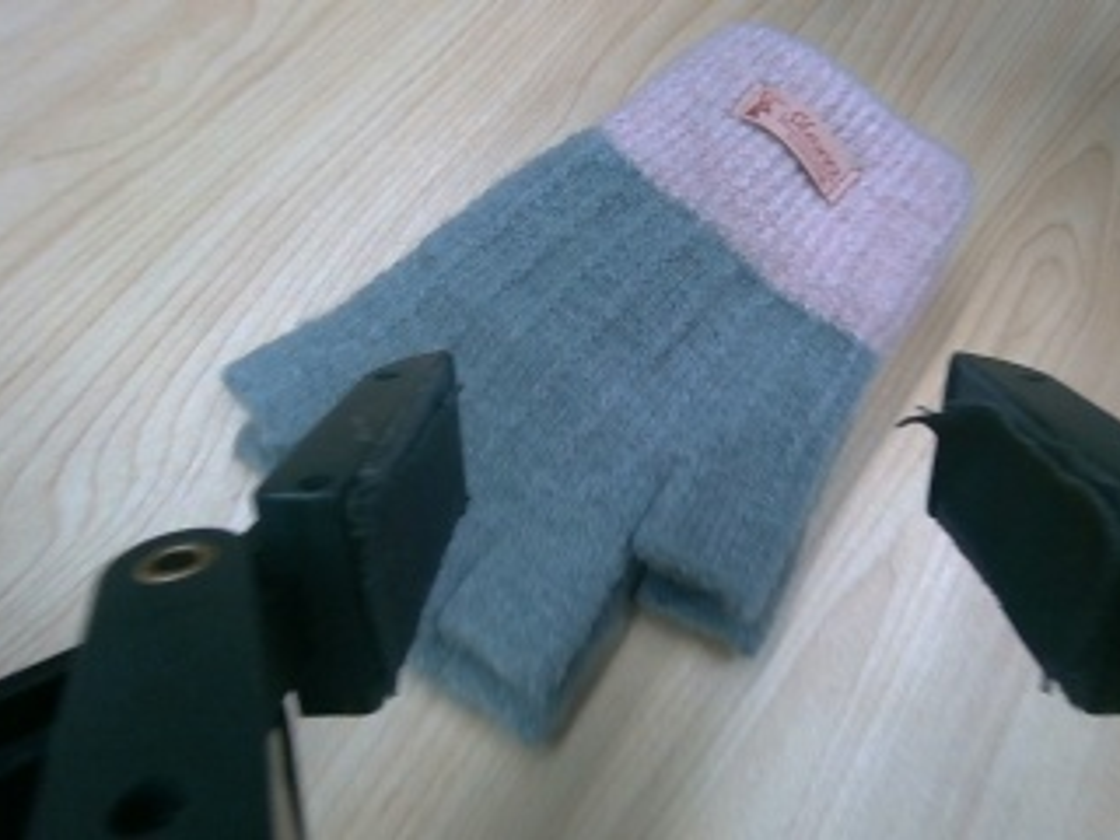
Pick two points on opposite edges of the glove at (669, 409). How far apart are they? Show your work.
Real span ≈ 10.7 cm
Edges: (510, 177), (785, 578)
Span in pixels = sqrt((785 - 510)^2 + (578 - 177)^2) = 486 px
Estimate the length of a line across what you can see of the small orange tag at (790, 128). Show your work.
Real span ≈ 3.0 cm
Edges: (750, 89), (848, 184)
Span in pixels = sqrt((848 - 750)^2 + (184 - 89)^2) = 136 px
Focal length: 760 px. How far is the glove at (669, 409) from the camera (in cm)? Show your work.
Depth = focal length * real span / span in pixels = 760 * 10.7 / 486 = 16.7 cm
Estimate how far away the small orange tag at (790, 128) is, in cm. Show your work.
Depth = focal length * real span / span in pixels = 760 * 3.0 / 136 = 16.8 cm
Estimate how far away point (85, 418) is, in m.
0.169
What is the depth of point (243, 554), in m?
0.070
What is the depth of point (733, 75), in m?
0.171
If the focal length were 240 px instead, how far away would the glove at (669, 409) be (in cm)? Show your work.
Depth = focal length * real span / span in pixels = 240 * 10.7 / 486 = 5.3 cm
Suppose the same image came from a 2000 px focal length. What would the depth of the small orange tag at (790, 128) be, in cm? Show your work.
Depth = focal length * real span / span in pixels = 2000 * 3.0 / 136 = 44.1 cm
